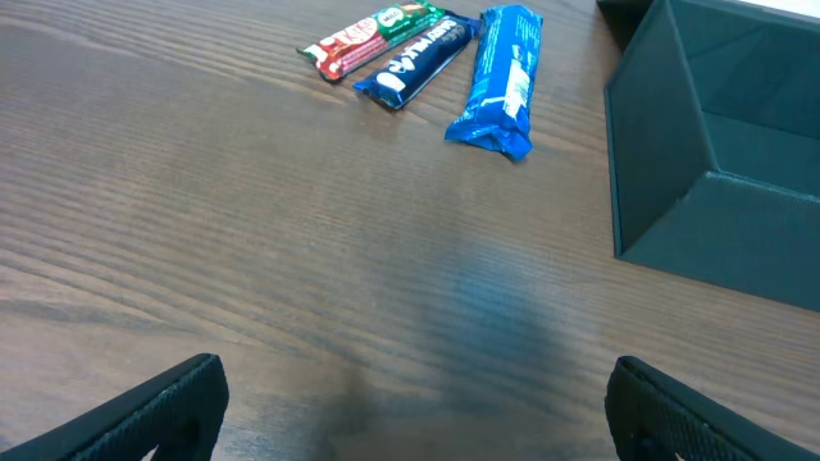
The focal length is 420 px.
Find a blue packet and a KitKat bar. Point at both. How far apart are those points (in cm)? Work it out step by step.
Blue packet: at (393, 83), depth ≈ 29.0 cm
KitKat bar: at (342, 51), depth ≈ 30.8 cm
Offset in the image plane ≈ 4.9 cm
Depth offset = 30.8 − 29.0 = 1.8 cm
Total distance = √(offset in the image plane² + depth offset²) = √(4.9² + 1.8²) = 5.2 cm
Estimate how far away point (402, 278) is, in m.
0.226
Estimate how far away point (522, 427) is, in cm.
19.0
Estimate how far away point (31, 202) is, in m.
0.225
